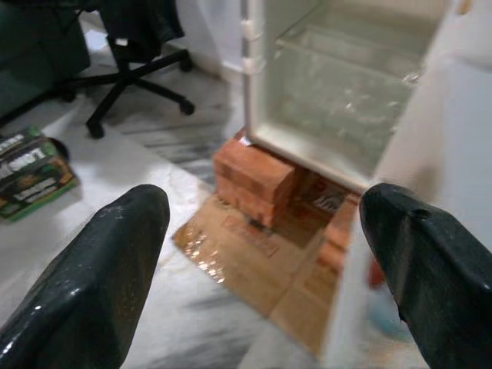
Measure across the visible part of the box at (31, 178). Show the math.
Actual span: about 23.5 cm
Endpoints: (14, 134), (42, 205)
Span in pixels = sqrt((42 - 14)^2 + (205 - 134)^2) = 76 px
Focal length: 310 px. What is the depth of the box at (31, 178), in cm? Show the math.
Distance from the camera = focal length * actual span / span in pixels = 310 * 23.5 / 76 = 95.9 cm
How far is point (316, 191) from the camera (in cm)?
100.0
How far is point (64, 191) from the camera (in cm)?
105.1
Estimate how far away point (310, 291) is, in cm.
81.5
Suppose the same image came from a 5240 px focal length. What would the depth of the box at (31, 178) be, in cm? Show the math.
Distance from the camera = focal length * actual span / span in pixels = 5240 * 23.5 / 76 = 1620.3 cm
